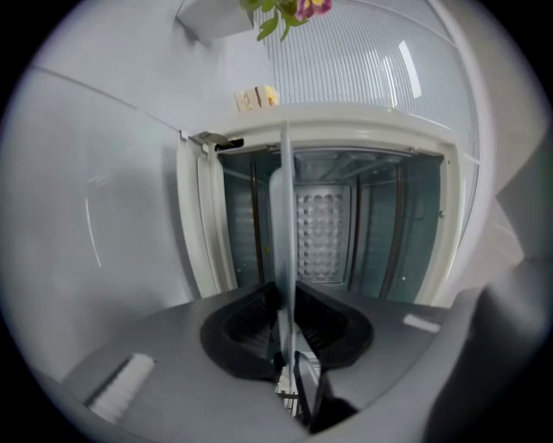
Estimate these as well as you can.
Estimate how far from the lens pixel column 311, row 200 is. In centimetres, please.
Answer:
31.8
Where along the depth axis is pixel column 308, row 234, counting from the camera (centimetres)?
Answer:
33.4
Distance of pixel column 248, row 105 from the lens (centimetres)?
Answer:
18.2
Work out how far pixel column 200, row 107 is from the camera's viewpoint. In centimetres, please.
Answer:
10.3
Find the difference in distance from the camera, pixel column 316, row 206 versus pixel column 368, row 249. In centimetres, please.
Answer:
7.2
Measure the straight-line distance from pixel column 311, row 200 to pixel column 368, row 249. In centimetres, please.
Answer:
17.5
